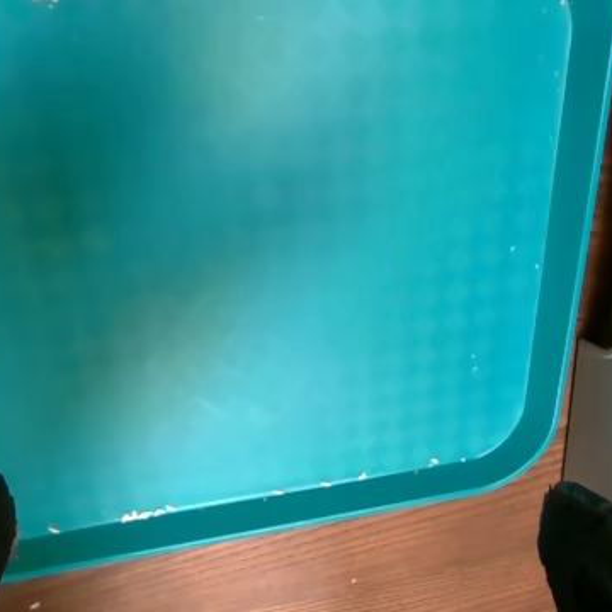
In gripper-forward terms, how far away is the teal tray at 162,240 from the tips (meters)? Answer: Approx. 0.174 m.
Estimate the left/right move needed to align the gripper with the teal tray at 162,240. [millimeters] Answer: Looks like 54 mm to the left.
